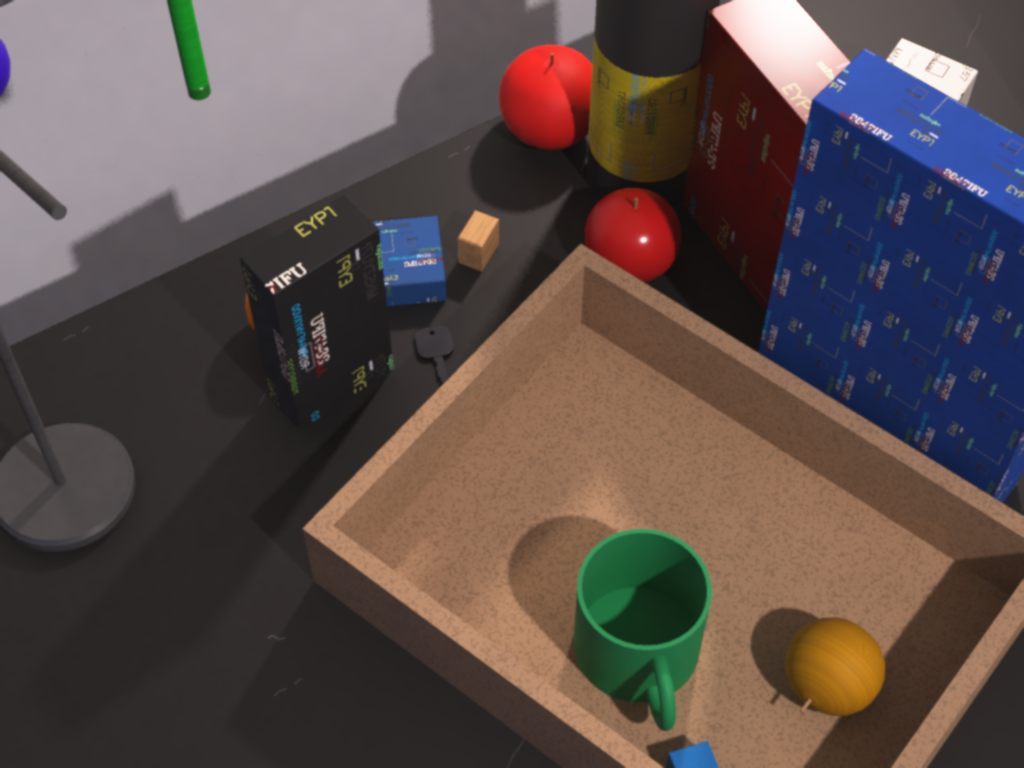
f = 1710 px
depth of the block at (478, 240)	1.3 meters
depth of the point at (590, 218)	1.3 meters
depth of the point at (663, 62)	1.2 meters
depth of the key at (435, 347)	1.3 meters
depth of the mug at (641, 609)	1.2 meters
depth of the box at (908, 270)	1.1 meters
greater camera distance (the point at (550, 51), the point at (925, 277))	The point at (550, 51)
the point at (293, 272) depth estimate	1.1 meters
